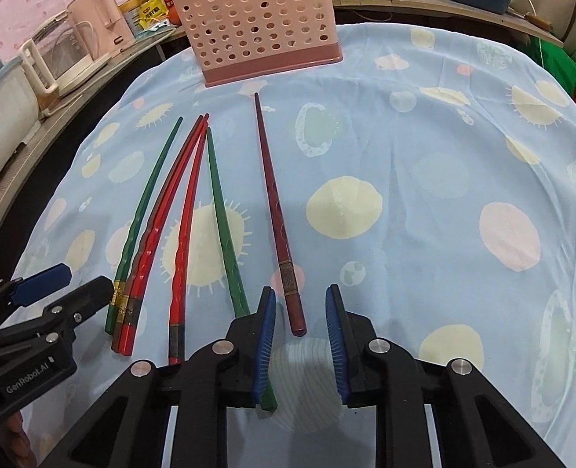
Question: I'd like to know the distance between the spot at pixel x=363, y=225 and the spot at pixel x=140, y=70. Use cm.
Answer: It comes to 71 cm.

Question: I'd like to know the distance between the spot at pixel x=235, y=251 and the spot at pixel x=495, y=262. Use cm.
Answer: It comes to 15 cm.

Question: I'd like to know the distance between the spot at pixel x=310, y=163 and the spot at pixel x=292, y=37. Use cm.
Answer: It comes to 19 cm.

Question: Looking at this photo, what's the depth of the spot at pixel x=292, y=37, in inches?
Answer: Maybe 10 in.

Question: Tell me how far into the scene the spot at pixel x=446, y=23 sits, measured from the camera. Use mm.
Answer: Its depth is about 466 mm.

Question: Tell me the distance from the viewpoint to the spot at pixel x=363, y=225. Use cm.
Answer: Roughly 15 cm from the viewpoint.

